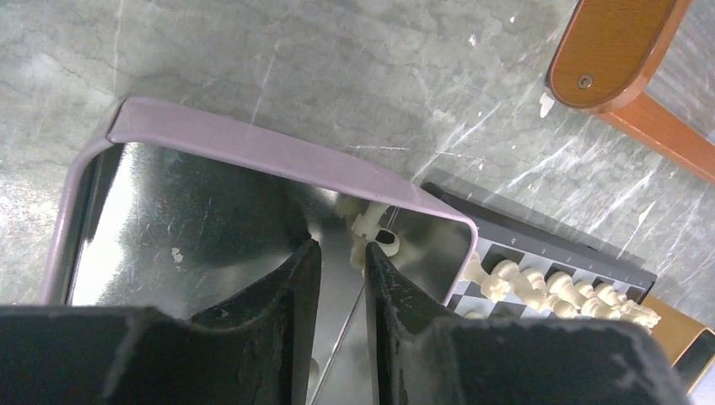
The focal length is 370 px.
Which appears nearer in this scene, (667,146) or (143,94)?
(143,94)

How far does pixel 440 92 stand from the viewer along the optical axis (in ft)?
0.512

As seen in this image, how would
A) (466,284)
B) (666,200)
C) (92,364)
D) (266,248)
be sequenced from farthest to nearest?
1. (666,200)
2. (466,284)
3. (266,248)
4. (92,364)

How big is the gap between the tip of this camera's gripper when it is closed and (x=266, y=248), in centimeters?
3.0

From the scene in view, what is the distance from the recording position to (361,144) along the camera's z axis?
0.487 feet

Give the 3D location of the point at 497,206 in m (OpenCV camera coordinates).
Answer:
(0.079, 0.001, 0.203)

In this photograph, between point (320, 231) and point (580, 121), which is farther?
point (580, 121)

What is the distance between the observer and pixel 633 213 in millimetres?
281

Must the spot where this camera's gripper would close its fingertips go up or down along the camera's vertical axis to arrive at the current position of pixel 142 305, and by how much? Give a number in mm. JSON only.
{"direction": "down", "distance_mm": 20}

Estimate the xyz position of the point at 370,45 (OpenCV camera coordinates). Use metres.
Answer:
(0.005, -0.059, 0.134)

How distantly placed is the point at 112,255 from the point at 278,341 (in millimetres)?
81

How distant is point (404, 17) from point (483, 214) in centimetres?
9.5

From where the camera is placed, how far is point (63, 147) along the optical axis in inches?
4.12

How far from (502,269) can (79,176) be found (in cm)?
18.1

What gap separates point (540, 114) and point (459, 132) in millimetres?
54

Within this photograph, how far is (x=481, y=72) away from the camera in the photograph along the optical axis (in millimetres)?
162

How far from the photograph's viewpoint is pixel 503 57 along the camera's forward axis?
0.538 ft

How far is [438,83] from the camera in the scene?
0.154 meters

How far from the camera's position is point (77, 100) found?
10.2cm

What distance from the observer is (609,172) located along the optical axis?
0.793ft

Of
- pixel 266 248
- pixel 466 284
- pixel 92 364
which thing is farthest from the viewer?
pixel 466 284

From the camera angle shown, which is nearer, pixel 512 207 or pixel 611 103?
pixel 611 103

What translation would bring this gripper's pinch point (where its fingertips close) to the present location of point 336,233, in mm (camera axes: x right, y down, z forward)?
(-2, -5, 7)

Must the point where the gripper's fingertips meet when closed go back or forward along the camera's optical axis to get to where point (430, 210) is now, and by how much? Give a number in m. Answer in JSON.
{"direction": "back", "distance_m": 0.041}

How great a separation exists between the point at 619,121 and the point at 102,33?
21.8cm

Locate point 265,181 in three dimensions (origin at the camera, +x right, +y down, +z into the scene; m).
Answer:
(-0.033, -0.008, 0.133)

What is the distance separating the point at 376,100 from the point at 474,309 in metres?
0.128
